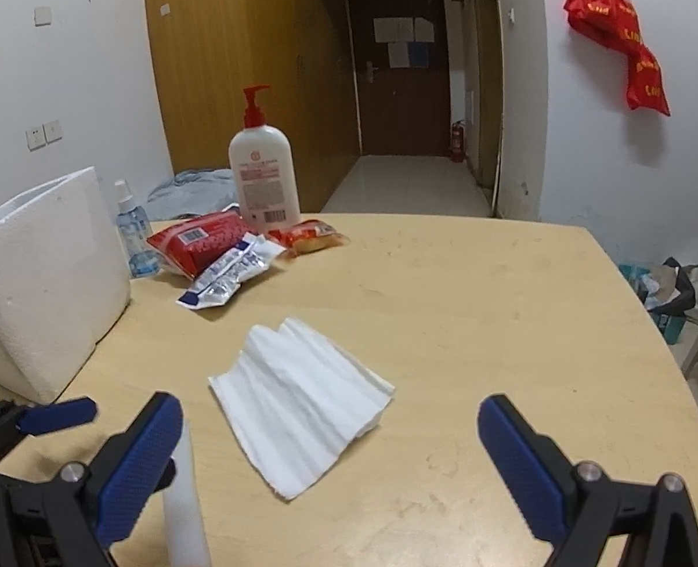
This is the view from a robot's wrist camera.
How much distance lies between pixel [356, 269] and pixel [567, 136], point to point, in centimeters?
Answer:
~135.7 centimeters.
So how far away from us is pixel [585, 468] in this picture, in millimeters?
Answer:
~63 millimeters.
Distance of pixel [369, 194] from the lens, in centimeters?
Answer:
~283.3 centimeters.
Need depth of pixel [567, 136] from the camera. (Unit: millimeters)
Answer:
~1189 millimeters.
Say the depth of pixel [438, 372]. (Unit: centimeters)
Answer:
~25.0 centimeters.
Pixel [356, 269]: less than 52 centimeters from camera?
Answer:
Yes.
